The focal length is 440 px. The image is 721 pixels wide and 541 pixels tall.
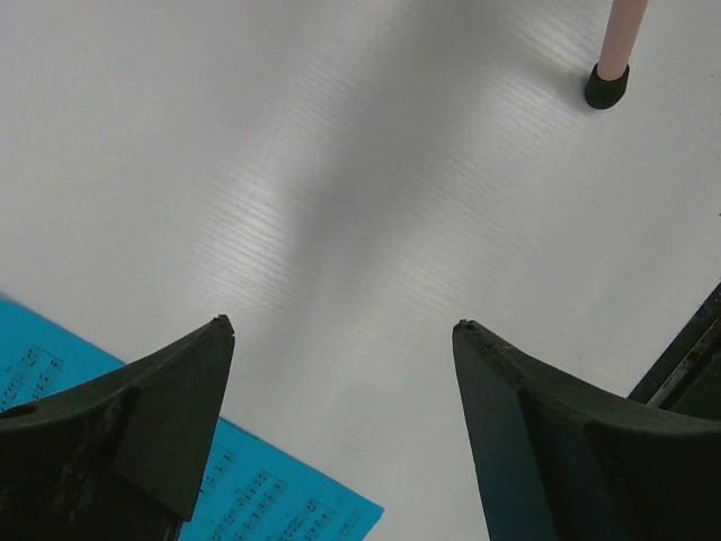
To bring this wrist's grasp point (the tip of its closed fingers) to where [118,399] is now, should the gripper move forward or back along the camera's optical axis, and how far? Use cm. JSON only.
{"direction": "back", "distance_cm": 6.8}

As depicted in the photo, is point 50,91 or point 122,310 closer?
point 50,91

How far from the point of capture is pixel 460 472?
12.48 inches

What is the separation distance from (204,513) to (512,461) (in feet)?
0.959

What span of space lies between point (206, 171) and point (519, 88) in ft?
0.605

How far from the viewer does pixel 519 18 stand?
23.8 centimetres

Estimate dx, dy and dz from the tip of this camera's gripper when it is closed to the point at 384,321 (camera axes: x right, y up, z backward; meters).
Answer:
(0.020, -0.010, -0.133)

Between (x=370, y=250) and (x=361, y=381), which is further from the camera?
(x=361, y=381)

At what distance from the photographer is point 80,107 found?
23.9cm

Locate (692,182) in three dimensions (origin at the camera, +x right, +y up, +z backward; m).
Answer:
(0.202, 0.058, -0.268)

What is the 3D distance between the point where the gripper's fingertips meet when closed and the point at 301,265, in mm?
127

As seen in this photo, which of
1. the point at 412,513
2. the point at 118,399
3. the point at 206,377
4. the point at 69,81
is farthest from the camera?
the point at 412,513

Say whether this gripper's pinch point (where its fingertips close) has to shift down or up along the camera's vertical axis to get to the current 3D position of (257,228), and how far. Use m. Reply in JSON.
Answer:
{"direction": "up", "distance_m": 0.047}

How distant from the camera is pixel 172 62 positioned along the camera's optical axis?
236 mm

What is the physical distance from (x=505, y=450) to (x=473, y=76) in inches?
8.32

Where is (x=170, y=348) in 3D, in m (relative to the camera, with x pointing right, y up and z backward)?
(-0.050, -0.019, -0.115)

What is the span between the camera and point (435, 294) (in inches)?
10.99

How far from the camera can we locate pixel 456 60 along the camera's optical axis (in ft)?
0.796

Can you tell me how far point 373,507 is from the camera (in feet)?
1.049

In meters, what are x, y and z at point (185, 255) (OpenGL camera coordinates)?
(-0.107, 0.012, -0.264)

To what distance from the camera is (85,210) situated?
10.00 inches

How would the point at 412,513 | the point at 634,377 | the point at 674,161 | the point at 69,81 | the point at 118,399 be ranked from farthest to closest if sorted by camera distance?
the point at 412,513 → the point at 634,377 → the point at 674,161 → the point at 69,81 → the point at 118,399

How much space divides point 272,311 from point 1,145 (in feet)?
0.575

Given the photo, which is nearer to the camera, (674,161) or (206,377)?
(206,377)

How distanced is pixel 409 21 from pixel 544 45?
7.7 centimetres

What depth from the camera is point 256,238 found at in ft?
0.865

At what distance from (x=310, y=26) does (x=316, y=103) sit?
0.039 meters
